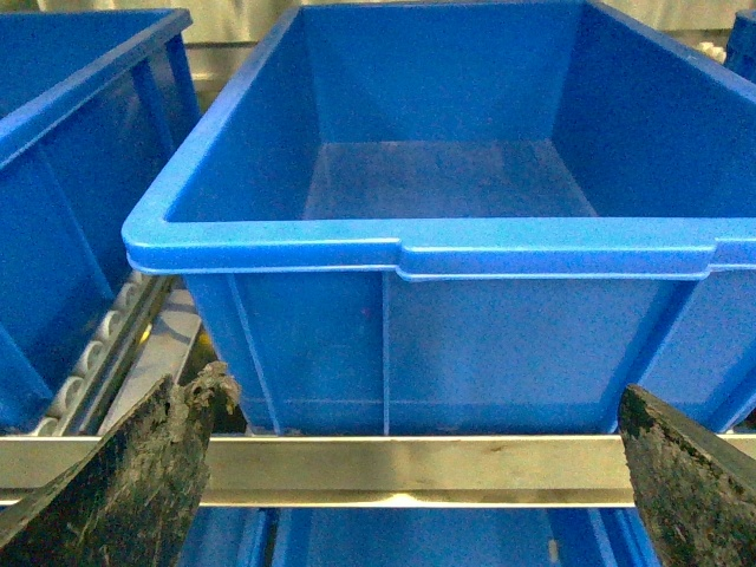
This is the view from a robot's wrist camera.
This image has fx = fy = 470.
Question: How much should the hand move in the plane normal to the approach direction to point right at the blue box at column 98, row 111?
Answer: 24.7 centimeters left, then 0.2 centimeters up.

Question: Along the approach direction, how far must the gripper still advance to reach the blue box at column 98, row 111?
Answer: 34.3 centimeters.

